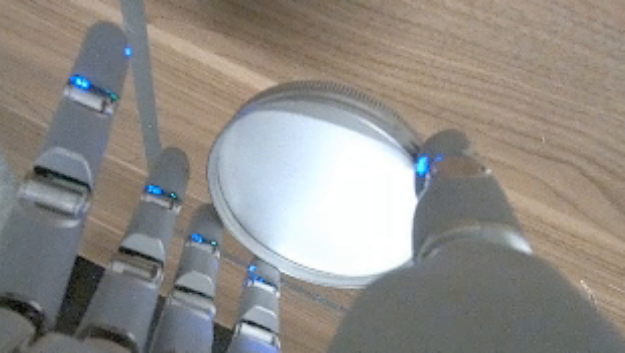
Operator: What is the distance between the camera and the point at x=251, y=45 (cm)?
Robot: 31.8 cm.
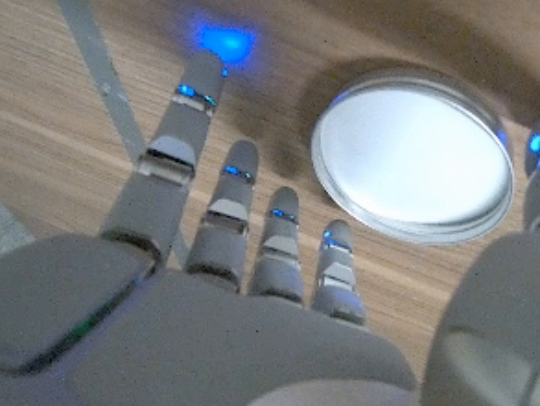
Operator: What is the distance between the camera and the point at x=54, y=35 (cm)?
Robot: 21.9 cm.
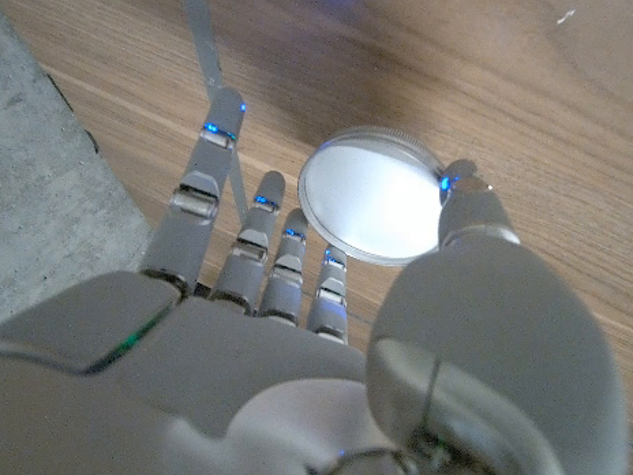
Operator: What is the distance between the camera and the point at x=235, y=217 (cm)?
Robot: 48.5 cm.
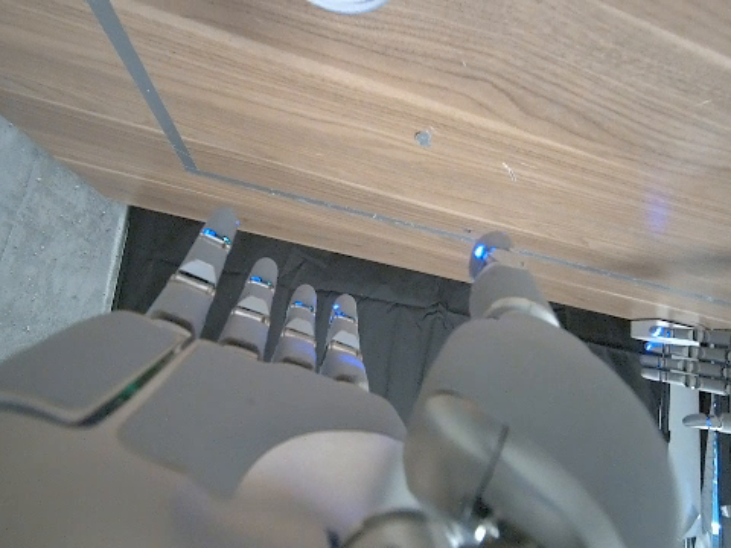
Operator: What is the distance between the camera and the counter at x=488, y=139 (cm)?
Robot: 30.7 cm.
